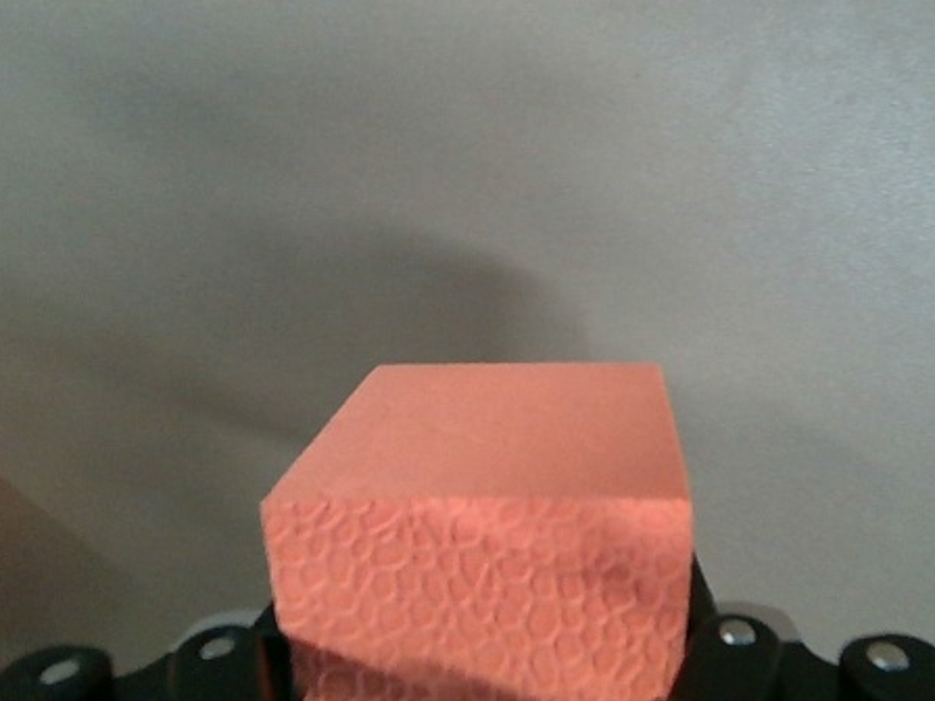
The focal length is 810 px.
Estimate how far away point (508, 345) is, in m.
0.24
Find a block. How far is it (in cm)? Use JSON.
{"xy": [478, 537], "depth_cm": 10.6}
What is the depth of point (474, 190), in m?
0.23
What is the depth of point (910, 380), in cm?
23.2
